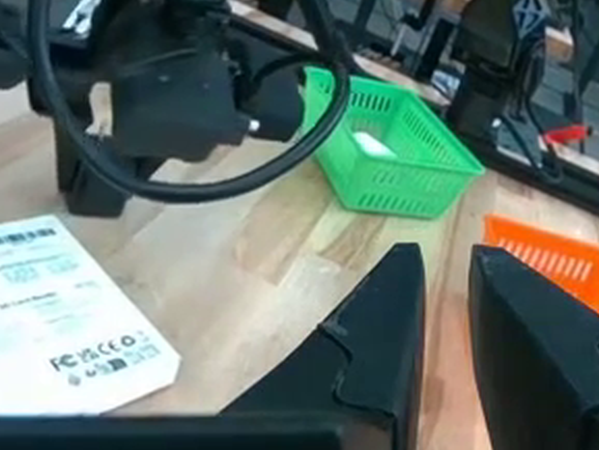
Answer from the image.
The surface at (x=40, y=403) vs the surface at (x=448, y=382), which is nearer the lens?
the surface at (x=40, y=403)
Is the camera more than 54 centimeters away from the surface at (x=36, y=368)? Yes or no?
no
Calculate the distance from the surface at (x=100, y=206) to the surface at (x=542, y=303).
~35.9 centimeters
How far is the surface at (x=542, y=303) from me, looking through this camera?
~8.0 centimeters
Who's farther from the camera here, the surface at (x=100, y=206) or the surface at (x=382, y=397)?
the surface at (x=100, y=206)
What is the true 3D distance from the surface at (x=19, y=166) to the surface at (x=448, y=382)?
~28.6 centimeters
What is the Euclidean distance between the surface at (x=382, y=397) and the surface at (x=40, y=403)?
~24.5 centimeters
